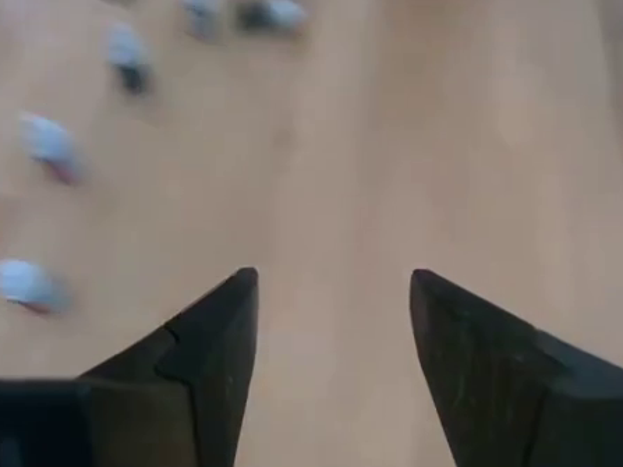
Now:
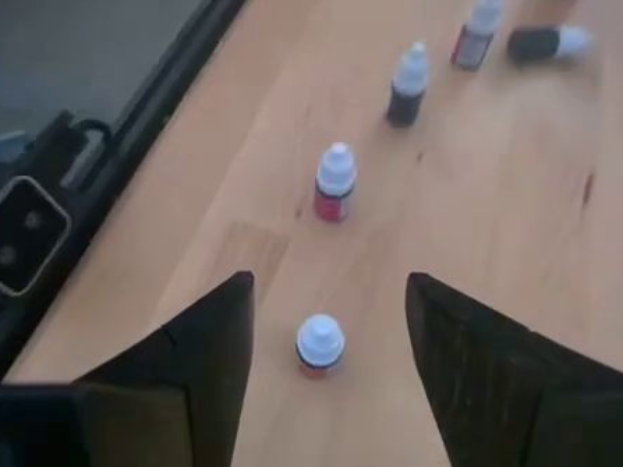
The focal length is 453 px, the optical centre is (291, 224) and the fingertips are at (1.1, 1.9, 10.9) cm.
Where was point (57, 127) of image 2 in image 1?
out of view
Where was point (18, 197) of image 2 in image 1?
out of view
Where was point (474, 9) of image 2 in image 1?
out of view
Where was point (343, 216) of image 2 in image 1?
[77, 178]
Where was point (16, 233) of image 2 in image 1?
out of view
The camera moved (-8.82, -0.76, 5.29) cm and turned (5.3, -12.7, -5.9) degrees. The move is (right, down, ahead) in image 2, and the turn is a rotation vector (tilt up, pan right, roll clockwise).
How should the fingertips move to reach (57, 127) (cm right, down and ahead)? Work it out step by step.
Same point in image 1: out of view, so can't triangulate
Depth ~ 21.4 cm
Right of the camera = (x - centre x) * depth / focal length = (57 - 291) * 21.4 / 453 = -11.1 cm
Down from the camera = (y - centre y) * depth / focal length = (127 - 224) * 21.4 / 453 = -4.6 cm
From the fingertips = (right, down, depth) - fingertips = (-11.1, -4.6, 21.4) - (1.1, 1.9, 10.9) = (-12.2, -6.5, 10.5) cm
Is that point where the fingertips would close? no
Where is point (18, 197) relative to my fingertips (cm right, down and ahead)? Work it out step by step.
Same point in image 1: out of view, so can't triangulate
Depth ~ 18.8 cm
Right of the camera = (x - centre x) * depth / focal length = (18 - 291) * 18.8 / 453 = -11.3 cm
Down from the camera = (y - centre y) * depth / focal length = (197 - 224) * 18.8 / 453 = -1.1 cm
From the fingertips = (right, down, depth) - fingertips = (-11.3, -1.1, 18.8) - (1.1, 1.9, 10.9) = (-12.4, -3.0, 7.9) cm
Is that point where the fingertips would close? no
